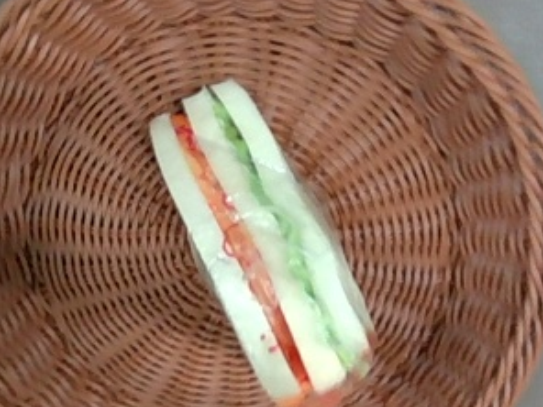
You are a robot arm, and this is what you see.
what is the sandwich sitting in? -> a brown basket
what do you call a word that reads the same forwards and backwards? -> it's called a palindrome.
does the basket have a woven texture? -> yes, the basket is woven.
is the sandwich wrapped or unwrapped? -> it looks wrapped in clear plastic.
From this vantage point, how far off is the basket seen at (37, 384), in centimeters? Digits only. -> 35.7
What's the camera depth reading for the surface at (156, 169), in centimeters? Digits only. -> 34.8
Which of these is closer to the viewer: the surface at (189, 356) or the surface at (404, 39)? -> surface at (404, 39)
